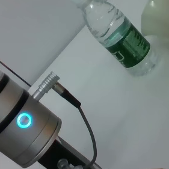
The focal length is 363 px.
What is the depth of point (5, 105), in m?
0.352
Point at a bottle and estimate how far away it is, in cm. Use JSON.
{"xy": [119, 35], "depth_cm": 57.6}
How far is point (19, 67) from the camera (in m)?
0.956
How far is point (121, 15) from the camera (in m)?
0.582
